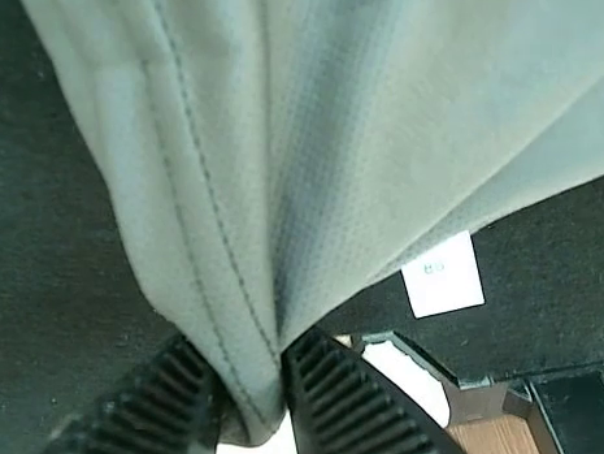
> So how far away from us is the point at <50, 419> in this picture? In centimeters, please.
Roughly 23.6 centimeters
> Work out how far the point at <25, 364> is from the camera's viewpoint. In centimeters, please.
Roughly 21.6 centimeters
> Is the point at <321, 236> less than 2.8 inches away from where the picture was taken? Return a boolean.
False
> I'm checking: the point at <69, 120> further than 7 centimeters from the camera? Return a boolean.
True
